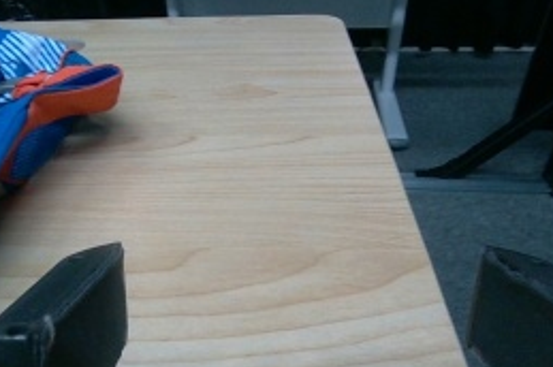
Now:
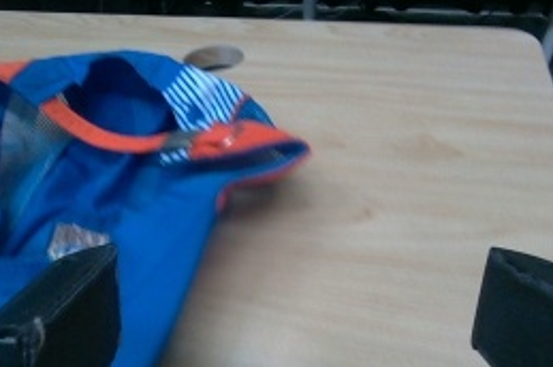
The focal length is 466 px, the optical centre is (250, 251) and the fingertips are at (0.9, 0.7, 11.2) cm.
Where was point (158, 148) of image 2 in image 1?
out of view
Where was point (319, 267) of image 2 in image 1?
[146, 178]
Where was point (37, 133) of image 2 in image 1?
out of view
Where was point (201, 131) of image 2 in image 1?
[25, 78]
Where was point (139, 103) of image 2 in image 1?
out of view
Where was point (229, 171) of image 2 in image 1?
[46, 101]
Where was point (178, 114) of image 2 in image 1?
[5, 70]
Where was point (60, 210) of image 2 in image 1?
out of view
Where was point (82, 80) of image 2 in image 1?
out of view
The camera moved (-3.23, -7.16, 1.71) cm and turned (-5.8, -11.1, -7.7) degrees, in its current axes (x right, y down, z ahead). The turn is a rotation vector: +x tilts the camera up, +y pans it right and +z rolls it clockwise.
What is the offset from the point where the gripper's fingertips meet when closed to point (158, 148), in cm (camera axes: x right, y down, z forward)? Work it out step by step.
Same point in image 1: out of view, so can't triangulate
Depth by eye ~ 24.6 cm
Right of the camera = (x - centre x) * depth / focal length = (158 - 250) * 24.6 / 466 = -4.9 cm
Down from the camera = (y - centre y) * depth / focal length = (148 - 251) * 24.6 / 466 = -5.4 cm
From the fingertips = (right, down, depth) - fingertips = (-4.9, -5.4, 24.6) - (0.9, 0.7, 11.2) = (-5.8, -6.1, 13.4) cm
Is that point where the fingertips would close? no
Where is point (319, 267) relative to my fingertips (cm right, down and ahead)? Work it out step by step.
Same point in image 1: (146, 178)
Lens distortion: small
Corrected for the turn = (146, 178) rotated by (5.8, 11.1, 7.7) degrees = (250, 124)
Parallax in y = 124 - 267 = -143 px
Pixels from centre = 124 - 251 = -127 px
Depth = (focal length * move down - pixels from centre * move ahead) / parallax = (466 * (-7.16) - (-127) * 1.71) / (-143) = (-3336.56 - (-217.17)) / (-143) = -3119.39 / (-143) = 21.8 cm
Right of the camera = (x - centre x) * depth / focal length = (319 - 250) * 21.8 / 466 = 3.2 cm
Down from the camera = (y - centre y) * depth / focal length = (267 - 251) * 21.8 / 466 = 0.7 cm
From the fingertips = (right, down, depth) - fingertips = (3.2, 0.7, 21.8) - (0.9, 0.7, 11.2) = (2.3, 0.0, 10.6) cm
Is that point where the fingertips would close? no
